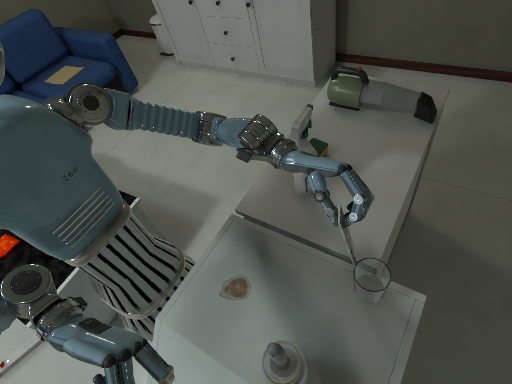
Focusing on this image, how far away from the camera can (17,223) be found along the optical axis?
65.4 centimetres

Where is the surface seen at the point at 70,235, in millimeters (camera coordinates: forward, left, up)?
(767, 453, -106)

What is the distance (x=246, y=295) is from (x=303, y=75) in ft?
7.237

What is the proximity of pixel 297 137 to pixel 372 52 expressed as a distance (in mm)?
2261

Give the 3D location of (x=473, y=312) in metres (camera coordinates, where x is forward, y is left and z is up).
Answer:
(1.400, -0.969, -0.537)

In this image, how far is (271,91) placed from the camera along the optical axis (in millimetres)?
2746

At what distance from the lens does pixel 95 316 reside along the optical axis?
160.2 centimetres

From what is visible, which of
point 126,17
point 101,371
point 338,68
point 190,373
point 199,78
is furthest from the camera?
point 126,17

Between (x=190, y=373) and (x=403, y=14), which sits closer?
(x=190, y=373)

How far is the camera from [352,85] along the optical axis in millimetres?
1115

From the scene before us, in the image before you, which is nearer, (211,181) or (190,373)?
(190,373)

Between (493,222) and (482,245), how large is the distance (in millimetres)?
162

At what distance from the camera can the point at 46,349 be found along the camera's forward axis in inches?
65.97

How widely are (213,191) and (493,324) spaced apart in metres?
1.640

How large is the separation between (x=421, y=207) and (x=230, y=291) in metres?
1.383

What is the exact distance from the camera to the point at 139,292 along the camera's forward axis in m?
1.033

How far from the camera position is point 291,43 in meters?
2.443

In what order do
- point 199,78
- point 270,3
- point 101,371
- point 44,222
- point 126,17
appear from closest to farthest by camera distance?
point 44,222 → point 101,371 → point 270,3 → point 199,78 → point 126,17

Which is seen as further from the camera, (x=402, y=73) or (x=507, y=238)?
(x=402, y=73)

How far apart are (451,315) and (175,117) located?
4.736 ft

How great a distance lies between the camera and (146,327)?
1.166 metres

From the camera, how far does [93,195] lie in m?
0.779

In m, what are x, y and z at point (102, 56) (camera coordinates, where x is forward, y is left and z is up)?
(2.870, 1.402, 1.237)
